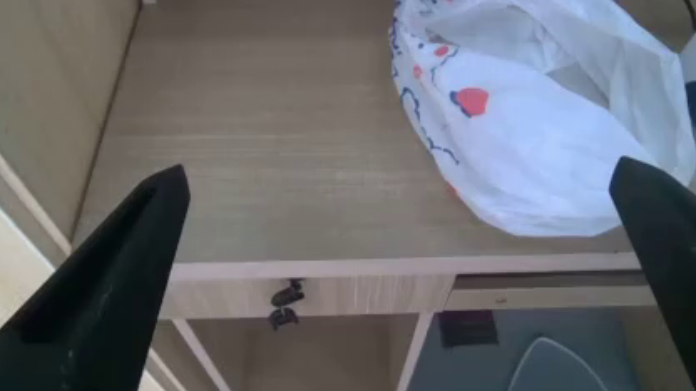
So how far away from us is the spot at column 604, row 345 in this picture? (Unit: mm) I'd say 1118 millimeters.
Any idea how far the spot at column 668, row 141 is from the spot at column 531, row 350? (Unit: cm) 75.4 centimeters or so.
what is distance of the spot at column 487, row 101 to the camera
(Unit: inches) Roughly 15.8 inches from the viewpoint.
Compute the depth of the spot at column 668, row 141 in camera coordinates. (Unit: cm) Depth: 46.6 centimeters.
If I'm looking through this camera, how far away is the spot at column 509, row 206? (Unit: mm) It's roughly 421 millimeters from the lens.
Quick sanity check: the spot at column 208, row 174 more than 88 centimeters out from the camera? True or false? false
